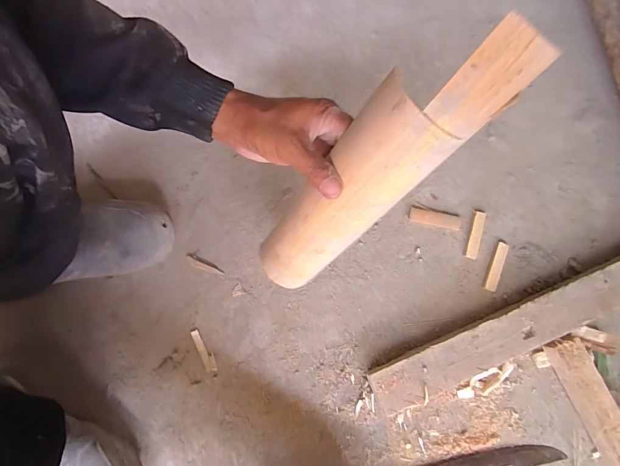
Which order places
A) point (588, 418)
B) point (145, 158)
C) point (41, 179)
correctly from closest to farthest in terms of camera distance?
1. point (41, 179)
2. point (588, 418)
3. point (145, 158)

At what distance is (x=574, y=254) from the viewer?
511mm

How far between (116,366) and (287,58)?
0.52 meters

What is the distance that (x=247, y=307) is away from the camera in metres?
0.50

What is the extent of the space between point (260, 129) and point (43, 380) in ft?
1.45

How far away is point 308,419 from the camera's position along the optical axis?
0.47 metres

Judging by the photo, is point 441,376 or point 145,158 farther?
point 145,158

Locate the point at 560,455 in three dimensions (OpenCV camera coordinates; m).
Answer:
(0.319, 0.283, 0.456)

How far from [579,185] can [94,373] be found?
2.420 ft

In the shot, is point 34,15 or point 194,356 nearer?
point 34,15

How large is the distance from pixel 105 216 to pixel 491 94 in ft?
1.53

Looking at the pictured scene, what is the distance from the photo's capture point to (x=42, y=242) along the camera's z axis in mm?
324

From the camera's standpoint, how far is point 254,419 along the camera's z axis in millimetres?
470

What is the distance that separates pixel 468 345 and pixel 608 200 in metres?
0.32

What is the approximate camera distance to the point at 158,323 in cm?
49.1

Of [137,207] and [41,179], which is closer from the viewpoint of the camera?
[41,179]

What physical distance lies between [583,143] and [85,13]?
0.66 meters

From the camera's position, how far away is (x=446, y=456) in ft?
1.49

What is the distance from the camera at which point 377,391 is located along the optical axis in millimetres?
444

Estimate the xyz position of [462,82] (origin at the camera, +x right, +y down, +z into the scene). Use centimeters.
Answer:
(10.1, -10.0, 23.8)

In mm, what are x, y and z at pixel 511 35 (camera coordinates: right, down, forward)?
(120, -118, 214)

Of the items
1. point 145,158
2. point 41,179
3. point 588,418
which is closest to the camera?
point 41,179

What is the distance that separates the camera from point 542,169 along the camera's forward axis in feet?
1.78
